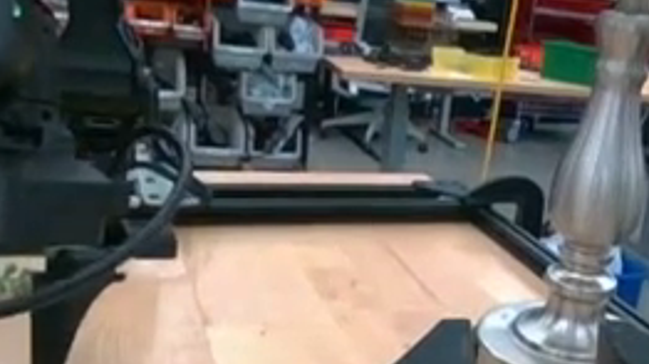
The distance between the camera and point 313,38 comes out to 236.4 cm.
From where the picture was taken, point 566,90 is about 253.5 cm away.
As far as I can tell, point 216,342 is 54.7 cm from the camera.
The camera sees point 78,271 at a depth of 44.5 cm.
Ranking point 105,204 and point 439,256 by depth, the farther comes out as point 439,256.
